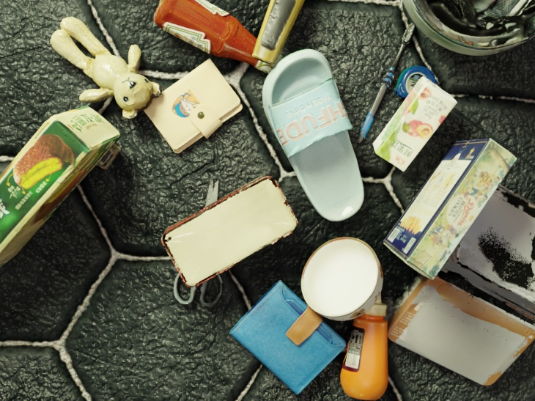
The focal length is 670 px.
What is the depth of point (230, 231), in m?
0.854
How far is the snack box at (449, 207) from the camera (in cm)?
88.1
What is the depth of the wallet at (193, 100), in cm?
92.0
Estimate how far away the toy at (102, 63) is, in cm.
88.5
